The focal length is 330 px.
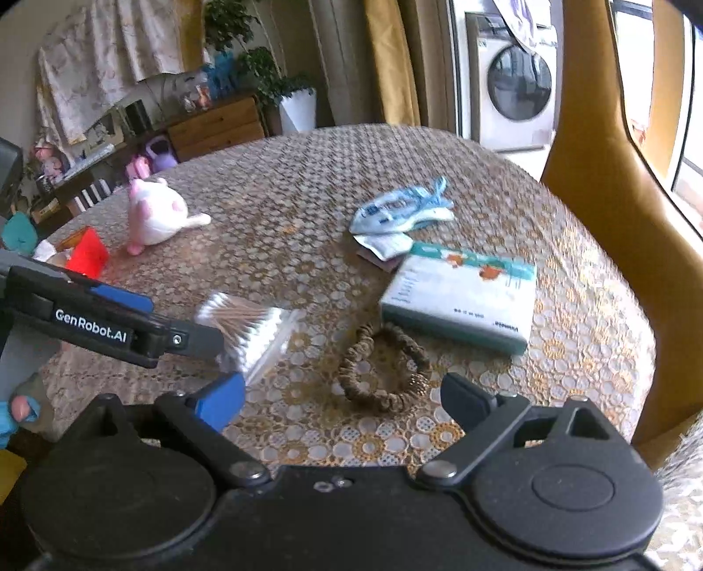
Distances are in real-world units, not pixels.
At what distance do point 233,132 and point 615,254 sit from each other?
1.754 m

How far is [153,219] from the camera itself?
0.363m

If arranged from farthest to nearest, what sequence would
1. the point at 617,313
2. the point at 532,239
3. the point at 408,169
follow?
1. the point at 408,169
2. the point at 532,239
3. the point at 617,313

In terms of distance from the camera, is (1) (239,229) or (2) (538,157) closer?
(1) (239,229)

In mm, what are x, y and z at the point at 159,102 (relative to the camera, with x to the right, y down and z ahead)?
(-1157, -1224, 1520)

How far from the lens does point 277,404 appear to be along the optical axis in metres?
0.223

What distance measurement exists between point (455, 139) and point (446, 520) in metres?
0.595

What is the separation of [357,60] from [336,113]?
0.365 m

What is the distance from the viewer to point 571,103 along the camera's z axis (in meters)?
0.468

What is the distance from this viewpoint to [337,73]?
1.418 meters

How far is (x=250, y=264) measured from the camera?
1.132ft

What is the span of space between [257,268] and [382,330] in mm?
164

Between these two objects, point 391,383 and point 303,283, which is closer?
point 391,383

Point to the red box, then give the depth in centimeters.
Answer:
(88, 255), 38.9 centimeters

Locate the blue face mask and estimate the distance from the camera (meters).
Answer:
[396,211], 0.343 meters

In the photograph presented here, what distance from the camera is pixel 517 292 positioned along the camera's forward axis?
0.224 m

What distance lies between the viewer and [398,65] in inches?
49.04

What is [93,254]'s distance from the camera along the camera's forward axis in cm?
40.5

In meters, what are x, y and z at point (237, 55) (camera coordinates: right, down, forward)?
(-0.622, -1.406, 1.418)

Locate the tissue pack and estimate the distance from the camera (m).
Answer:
(462, 299), 0.230 m

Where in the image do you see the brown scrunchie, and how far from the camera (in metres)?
[385,374], 0.225 metres
